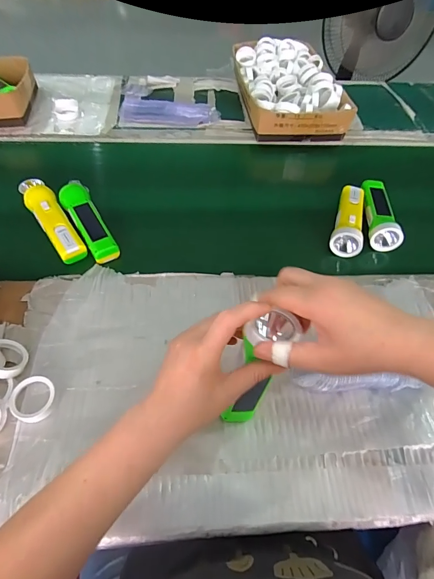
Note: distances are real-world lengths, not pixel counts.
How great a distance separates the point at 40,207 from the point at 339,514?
59.1 cm

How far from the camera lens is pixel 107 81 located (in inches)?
32.00

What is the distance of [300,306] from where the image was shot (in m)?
0.283

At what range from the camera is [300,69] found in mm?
757

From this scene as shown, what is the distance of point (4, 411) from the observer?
15.66 inches

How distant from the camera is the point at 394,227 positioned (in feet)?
1.872

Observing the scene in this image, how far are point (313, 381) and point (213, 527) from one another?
20.9cm

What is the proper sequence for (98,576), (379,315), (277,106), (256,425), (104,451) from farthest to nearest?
(277,106), (98,576), (256,425), (104,451), (379,315)

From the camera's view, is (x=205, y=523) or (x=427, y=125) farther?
(x=427, y=125)

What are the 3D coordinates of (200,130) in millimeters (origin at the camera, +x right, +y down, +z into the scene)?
(-36, -342, 740)

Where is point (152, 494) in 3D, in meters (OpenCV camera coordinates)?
(-0.069, 0.220, 0.368)

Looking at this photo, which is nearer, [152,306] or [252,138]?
[152,306]

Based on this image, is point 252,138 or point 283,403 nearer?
point 283,403

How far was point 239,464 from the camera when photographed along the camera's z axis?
1.290ft

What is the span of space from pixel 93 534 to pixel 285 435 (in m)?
0.233

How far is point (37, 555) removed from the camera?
0.245 metres

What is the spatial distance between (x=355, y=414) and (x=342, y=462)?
0.209 ft

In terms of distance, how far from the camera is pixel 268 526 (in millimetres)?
366

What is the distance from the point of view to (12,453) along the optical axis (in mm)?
384

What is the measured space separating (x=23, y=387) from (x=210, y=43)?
2.535 metres

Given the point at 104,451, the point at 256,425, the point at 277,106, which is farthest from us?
the point at 277,106

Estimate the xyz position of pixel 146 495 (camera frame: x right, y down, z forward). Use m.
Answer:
(-0.075, 0.220, 0.367)

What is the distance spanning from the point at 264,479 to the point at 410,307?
1.103 ft
